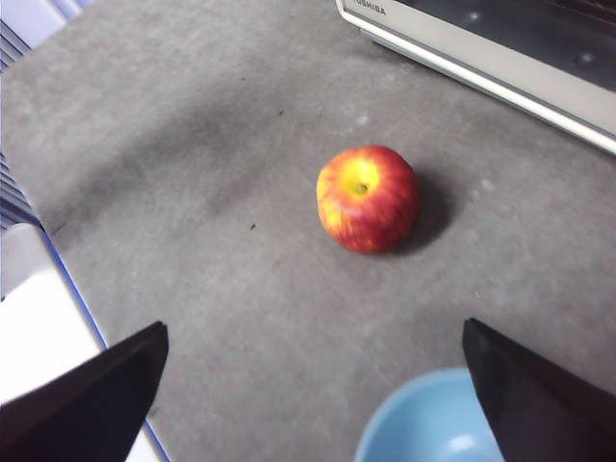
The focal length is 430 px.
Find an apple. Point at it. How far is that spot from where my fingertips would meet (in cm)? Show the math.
Where the fingertips would meet: pixel (319, 333), depth ≈ 12.3 cm
Apple: pixel (367, 187), depth ≈ 28.6 cm
Forward = object depth − fingertip depth = 28.6 − 12.3 = 16.3 cm
Right of the fingertips ≈ 3.3 cm
Down from the fingertips ≈ -5.8 cm
Distance = √(forward² + right² + down²) = √(16.3² + 3.3² + (-5.8)²) = 17.6 cm
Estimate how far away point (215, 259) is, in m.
0.366
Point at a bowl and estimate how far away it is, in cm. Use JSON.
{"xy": [433, 421], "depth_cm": 24.7}
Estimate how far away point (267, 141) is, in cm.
41.1
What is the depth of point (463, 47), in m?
0.325
